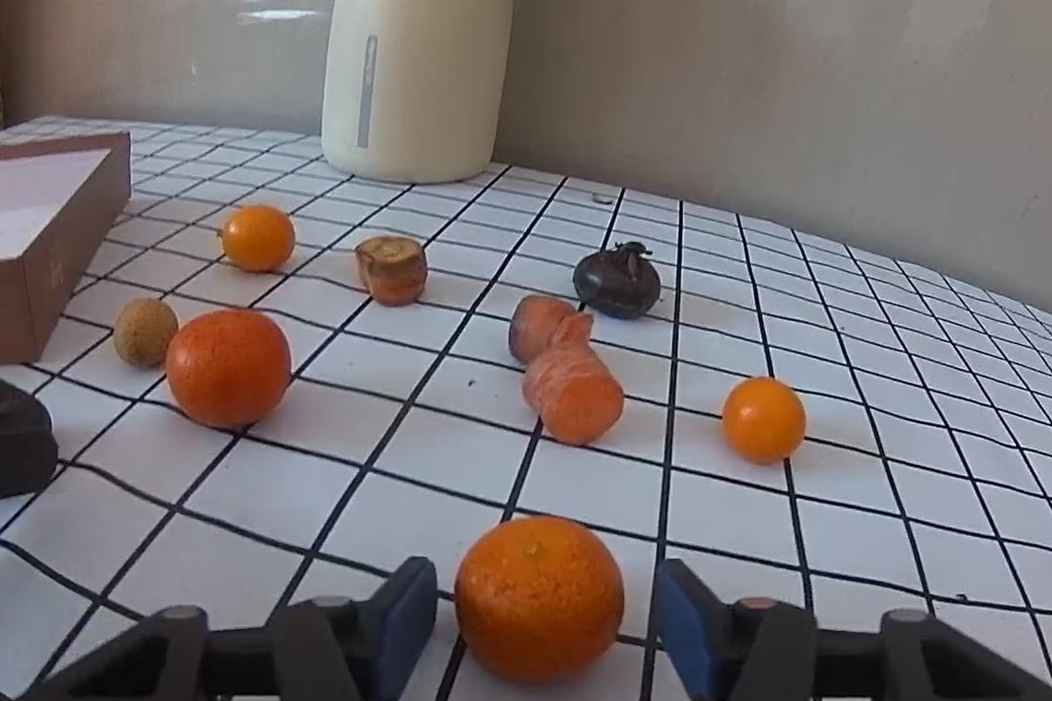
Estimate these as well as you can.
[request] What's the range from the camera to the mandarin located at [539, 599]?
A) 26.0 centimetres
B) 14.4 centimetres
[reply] B)
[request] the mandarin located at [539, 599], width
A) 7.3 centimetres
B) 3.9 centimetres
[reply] B)
